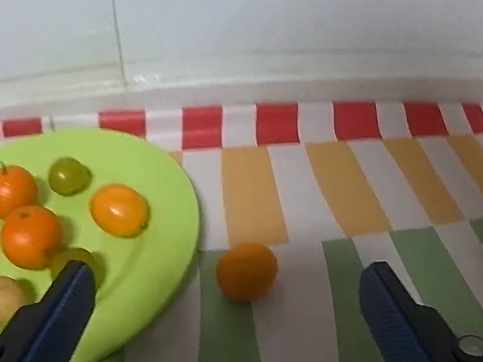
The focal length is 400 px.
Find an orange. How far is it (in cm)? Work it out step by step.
Pixel: (246, 271)
Edge pixels: (218, 286), (276, 257)
Size in pixels = sqrt((276 - 218)**2 + (286 - 257)**2) = 65 px
Actual size ~ 3.4 cm
Depth = focal length * actual size / size in pixels = 400 * 3.4 / 65 = 20.9 cm
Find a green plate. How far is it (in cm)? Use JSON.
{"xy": [161, 284], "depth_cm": 19.8}
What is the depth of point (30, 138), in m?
0.307
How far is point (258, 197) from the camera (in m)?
0.277
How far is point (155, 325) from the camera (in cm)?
19.5
